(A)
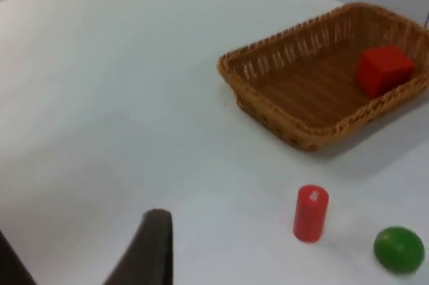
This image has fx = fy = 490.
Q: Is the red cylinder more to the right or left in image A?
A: right
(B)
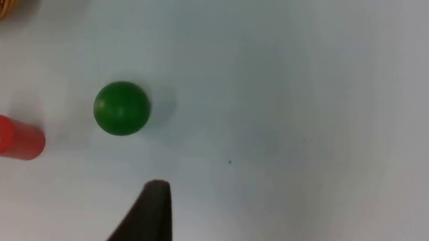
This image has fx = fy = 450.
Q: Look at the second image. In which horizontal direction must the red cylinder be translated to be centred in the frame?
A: right
